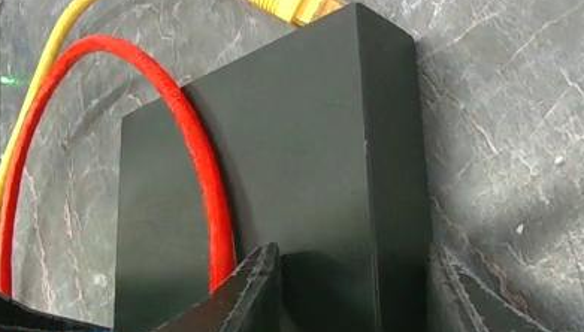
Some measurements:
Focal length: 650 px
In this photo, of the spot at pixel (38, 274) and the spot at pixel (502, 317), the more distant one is the spot at pixel (38, 274).
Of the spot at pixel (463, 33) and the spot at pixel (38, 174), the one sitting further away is the spot at pixel (38, 174).
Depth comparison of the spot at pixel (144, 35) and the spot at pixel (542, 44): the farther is the spot at pixel (144, 35).
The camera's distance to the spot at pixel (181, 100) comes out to 0.19m.
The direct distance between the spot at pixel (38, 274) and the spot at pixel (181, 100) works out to 0.15m.
